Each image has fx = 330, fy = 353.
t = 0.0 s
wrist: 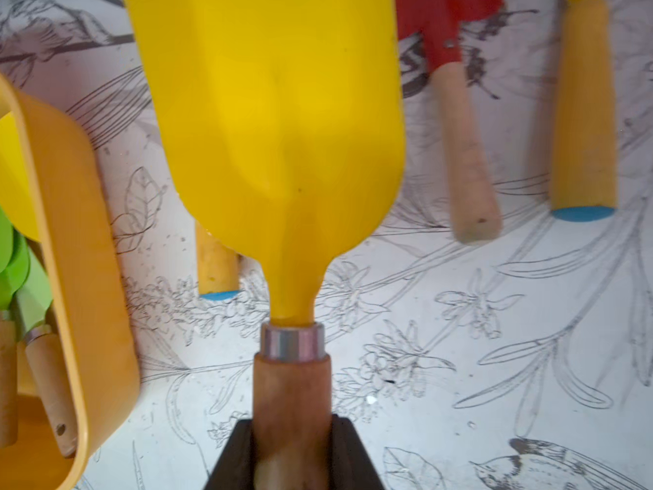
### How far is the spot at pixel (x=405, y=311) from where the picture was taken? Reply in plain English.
The camera is separated from the spot at pixel (x=405, y=311) by 21.1 cm.

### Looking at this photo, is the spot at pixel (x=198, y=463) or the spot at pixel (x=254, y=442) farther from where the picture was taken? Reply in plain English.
Between the spot at pixel (x=198, y=463) and the spot at pixel (x=254, y=442), the more distant from the lens is the spot at pixel (x=198, y=463).

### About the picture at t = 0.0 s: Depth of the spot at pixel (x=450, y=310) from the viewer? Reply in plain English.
The camera depth at the spot at pixel (x=450, y=310) is 20.8 cm.

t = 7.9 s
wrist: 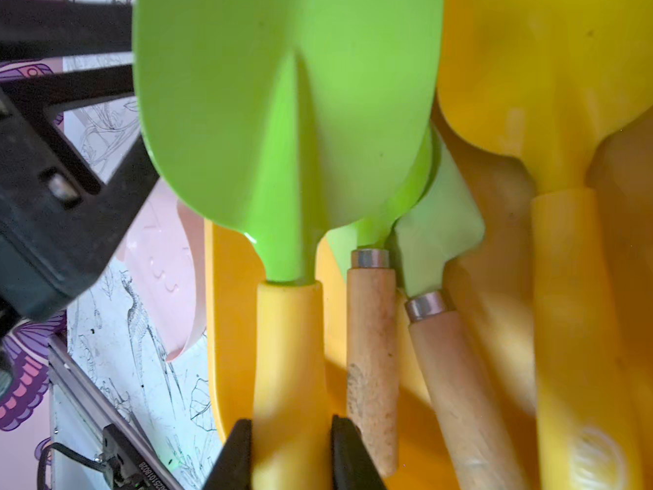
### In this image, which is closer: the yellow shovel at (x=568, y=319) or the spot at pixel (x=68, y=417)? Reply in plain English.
Comparing the yellow shovel at (x=568, y=319) and the spot at pixel (x=68, y=417), the smaller distance from the camera belongs to the yellow shovel at (x=568, y=319).

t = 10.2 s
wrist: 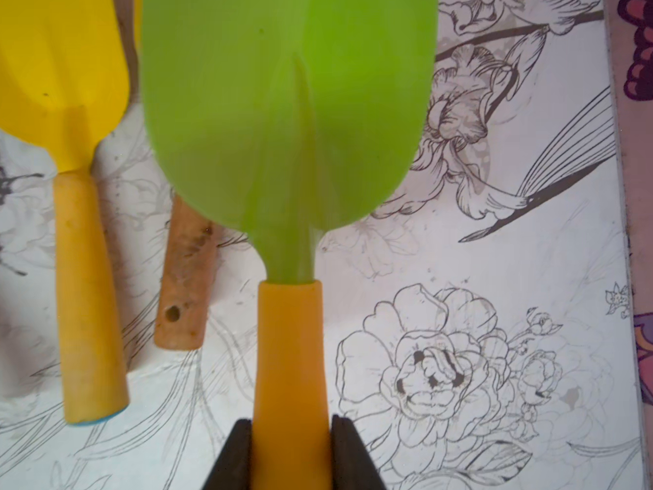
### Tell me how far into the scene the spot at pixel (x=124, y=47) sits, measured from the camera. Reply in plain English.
The depth of the spot at pixel (x=124, y=47) is 15.1 cm.

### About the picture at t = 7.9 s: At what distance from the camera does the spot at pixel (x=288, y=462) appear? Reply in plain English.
From the look of it, the spot at pixel (x=288, y=462) is 7.3 cm from the camera.

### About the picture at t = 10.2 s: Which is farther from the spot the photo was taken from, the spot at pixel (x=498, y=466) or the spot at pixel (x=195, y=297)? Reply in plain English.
Between the spot at pixel (x=195, y=297) and the spot at pixel (x=498, y=466), the one that lies farther from the camera is the spot at pixel (x=498, y=466).

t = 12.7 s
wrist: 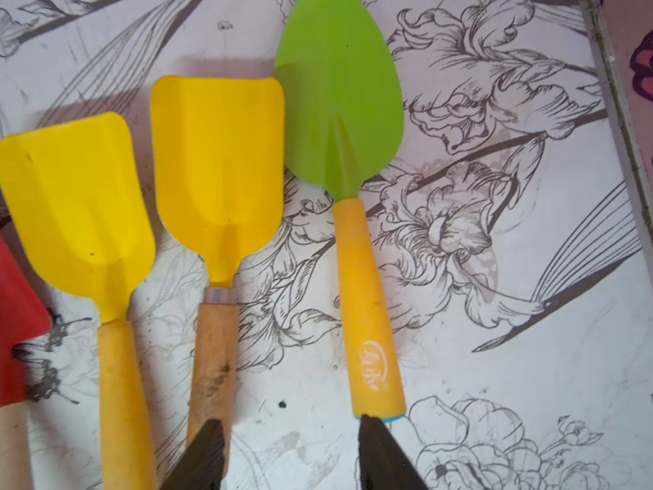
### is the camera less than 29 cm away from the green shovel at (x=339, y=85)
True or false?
true

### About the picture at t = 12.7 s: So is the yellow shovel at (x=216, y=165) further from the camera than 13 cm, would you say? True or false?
true

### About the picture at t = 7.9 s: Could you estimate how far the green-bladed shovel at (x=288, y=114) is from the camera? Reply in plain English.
The distance between the lens and the green-bladed shovel at (x=288, y=114) is 7.8 cm.

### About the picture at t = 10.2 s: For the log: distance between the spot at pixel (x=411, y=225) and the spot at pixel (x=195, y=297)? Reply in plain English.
The distance from the spot at pixel (x=411, y=225) to the spot at pixel (x=195, y=297) is 11.9 cm.

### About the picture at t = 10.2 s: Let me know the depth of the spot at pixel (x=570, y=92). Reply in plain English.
The distance between the lens and the spot at pixel (x=570, y=92) is 20.7 cm.

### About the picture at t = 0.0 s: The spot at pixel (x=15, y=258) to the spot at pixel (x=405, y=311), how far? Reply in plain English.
distance from the spot at pixel (x=15, y=258) to the spot at pixel (x=405, y=311) is roughly 28.3 cm

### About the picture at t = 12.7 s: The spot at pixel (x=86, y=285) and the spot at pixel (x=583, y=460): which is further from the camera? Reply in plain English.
Of the two, the spot at pixel (x=86, y=285) and the spot at pixel (x=583, y=460), the farther is the spot at pixel (x=583, y=460).

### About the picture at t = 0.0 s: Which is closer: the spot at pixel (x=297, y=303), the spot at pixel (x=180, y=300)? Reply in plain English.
Comparing how far the spot at pixel (x=297, y=303) and the spot at pixel (x=180, y=300) are from the camera, the nearer is the spot at pixel (x=297, y=303).

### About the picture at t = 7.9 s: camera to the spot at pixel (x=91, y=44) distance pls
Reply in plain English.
The spot at pixel (x=91, y=44) is at a depth of 7.5 cm.

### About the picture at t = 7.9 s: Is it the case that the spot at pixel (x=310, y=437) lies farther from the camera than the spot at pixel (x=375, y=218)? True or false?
false

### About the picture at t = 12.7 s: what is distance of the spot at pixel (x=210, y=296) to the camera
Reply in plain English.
The camera sees the spot at pixel (x=210, y=296) at a depth of 16.5 cm.

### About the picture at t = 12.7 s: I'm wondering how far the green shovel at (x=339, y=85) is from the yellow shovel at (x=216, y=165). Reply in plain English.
distance from the yellow shovel at (x=216, y=165) to the green shovel at (x=339, y=85) is roughly 7.8 cm

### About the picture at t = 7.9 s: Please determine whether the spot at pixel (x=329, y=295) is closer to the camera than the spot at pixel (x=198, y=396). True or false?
true

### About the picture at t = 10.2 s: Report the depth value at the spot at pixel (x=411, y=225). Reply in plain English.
Along the camera's viewing axis, the spot at pixel (x=411, y=225) is 19.0 cm out.

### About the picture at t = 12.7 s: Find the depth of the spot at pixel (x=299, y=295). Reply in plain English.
The camera is separated from the spot at pixel (x=299, y=295) by 18.8 cm.

